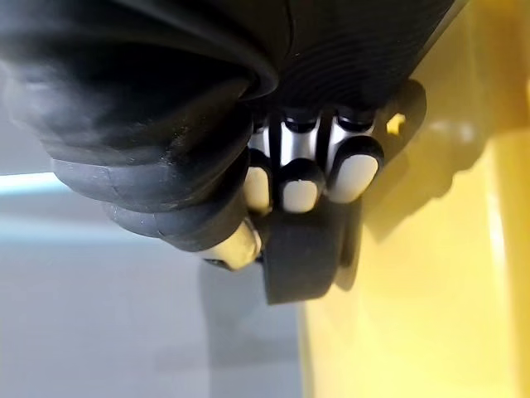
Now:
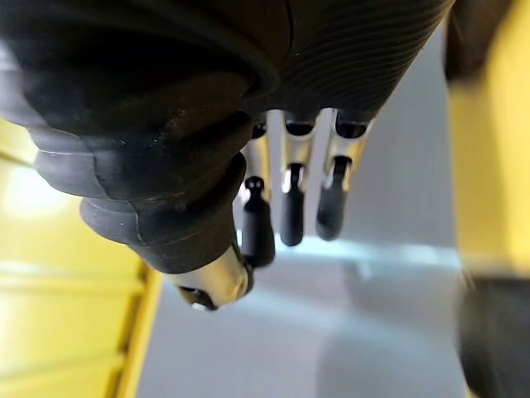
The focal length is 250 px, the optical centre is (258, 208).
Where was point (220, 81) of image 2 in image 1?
on the gripper
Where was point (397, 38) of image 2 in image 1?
on the gripper
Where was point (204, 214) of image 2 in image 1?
on the gripper
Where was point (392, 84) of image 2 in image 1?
on the gripper
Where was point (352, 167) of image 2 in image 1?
moved
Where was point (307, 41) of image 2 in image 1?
on the gripper
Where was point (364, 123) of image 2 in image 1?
on the gripper
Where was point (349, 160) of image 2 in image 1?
moved
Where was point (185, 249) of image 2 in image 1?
on the gripper
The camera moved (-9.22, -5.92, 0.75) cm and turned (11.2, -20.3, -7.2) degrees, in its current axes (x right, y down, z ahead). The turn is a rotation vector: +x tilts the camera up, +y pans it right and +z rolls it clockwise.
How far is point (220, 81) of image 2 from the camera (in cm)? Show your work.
In image 1: it moves with the camera, so can't triangulate
Depth by eye ≈ 5.4 cm
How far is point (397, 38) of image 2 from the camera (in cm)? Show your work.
In image 1: it moves with the camera, so can't triangulate
Depth by eye ≈ 6.5 cm
